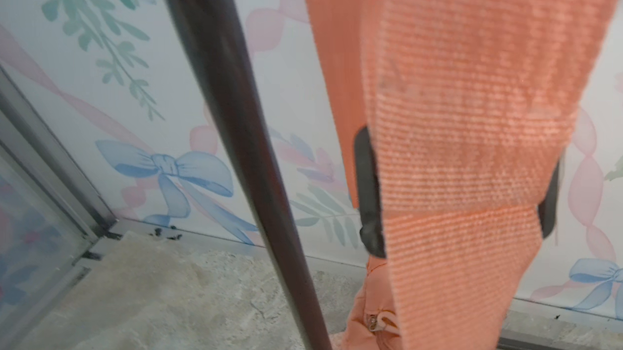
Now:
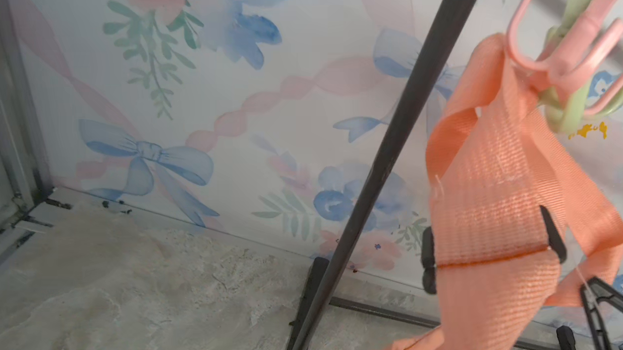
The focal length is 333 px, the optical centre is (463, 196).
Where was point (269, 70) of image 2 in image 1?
hidden
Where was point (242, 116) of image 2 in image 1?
hidden
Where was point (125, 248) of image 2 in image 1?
[163, 278]
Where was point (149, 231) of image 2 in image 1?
[190, 256]
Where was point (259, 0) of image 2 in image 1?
out of view
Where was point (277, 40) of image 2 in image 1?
out of view
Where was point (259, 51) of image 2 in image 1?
out of view
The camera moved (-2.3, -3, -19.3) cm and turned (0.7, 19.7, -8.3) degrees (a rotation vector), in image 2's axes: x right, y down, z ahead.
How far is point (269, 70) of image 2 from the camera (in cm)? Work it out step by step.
In image 1: hidden, so can't triangulate
Estimated depth ≈ 38.0 cm
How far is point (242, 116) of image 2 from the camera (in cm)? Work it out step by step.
In image 1: hidden, so can't triangulate
Estimated depth ≈ 41.4 cm
